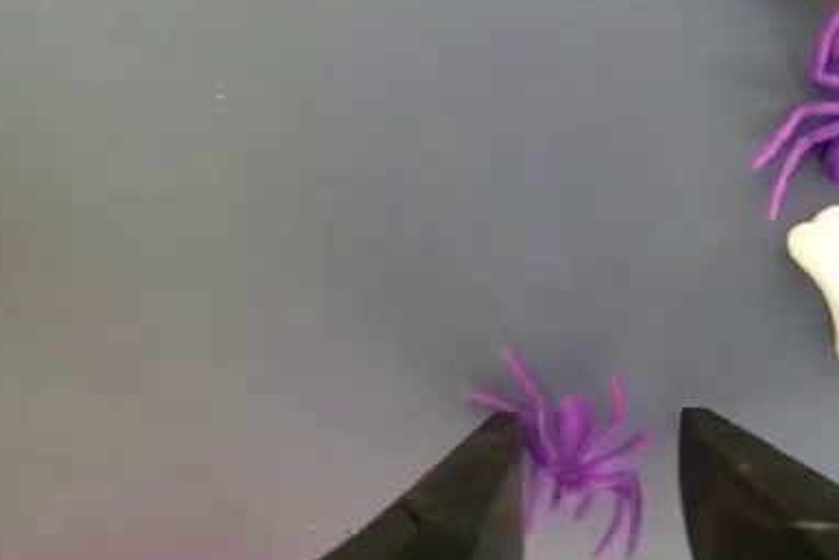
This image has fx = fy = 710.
Question: If you stood in front of the camera looking at it, would the white bone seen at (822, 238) be on your left?
Answer: yes

Question: If this photo were printed on thin paper, held up to a light and viewed from the back, on which side would the white bone be: left or right?
Answer: left

